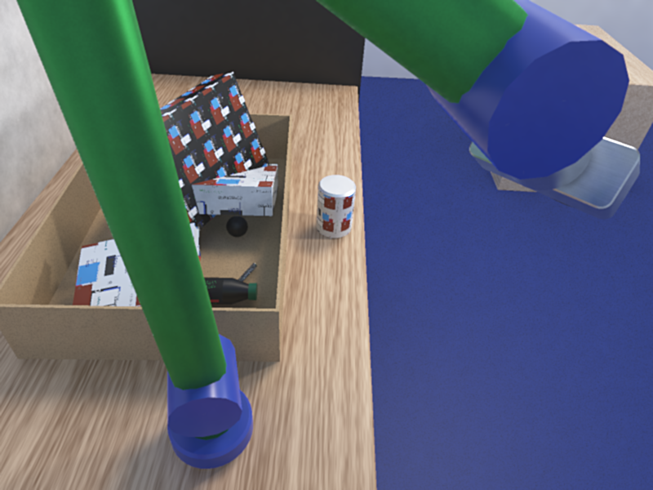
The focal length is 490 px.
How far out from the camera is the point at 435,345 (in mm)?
1717

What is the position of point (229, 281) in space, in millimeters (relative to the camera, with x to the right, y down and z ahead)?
(-163, 61, 824)

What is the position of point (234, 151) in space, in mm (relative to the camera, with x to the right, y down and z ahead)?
(-185, -189, 983)

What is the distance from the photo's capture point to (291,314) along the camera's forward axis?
83.9 centimetres

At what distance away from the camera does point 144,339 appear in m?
0.722

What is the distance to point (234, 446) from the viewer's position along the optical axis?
2.059 ft

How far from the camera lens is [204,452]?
0.617m

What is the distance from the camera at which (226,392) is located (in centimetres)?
56.0

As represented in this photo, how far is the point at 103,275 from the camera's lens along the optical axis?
769 mm

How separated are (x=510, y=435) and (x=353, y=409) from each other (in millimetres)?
985

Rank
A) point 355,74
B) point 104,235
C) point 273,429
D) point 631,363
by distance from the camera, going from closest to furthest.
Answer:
point 273,429
point 104,235
point 355,74
point 631,363

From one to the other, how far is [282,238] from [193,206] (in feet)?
0.689

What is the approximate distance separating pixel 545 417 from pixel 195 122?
1361 millimetres

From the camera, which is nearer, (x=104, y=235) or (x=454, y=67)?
(x=454, y=67)

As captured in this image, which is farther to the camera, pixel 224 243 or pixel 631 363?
pixel 631 363

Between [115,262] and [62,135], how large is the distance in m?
0.548

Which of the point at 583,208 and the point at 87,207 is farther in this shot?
the point at 87,207

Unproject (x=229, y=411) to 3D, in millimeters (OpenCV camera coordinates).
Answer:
(-114, 195, 572)

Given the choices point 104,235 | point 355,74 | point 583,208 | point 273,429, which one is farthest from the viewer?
point 355,74

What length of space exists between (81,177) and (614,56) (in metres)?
0.919

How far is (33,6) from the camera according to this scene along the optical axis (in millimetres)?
280

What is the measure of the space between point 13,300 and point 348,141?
0.854 meters

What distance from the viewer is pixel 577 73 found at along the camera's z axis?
0.853 feet
